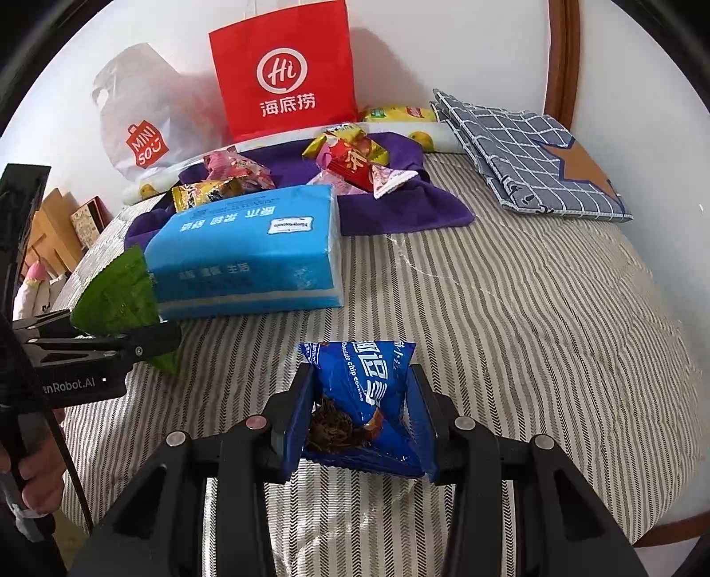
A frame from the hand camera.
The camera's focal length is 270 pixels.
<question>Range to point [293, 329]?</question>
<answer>179 mm</answer>
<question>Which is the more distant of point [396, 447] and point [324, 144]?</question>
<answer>Point [324, 144]</answer>
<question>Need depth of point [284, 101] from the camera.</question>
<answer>349 mm</answer>
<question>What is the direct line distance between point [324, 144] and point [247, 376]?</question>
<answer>260 mm</answer>
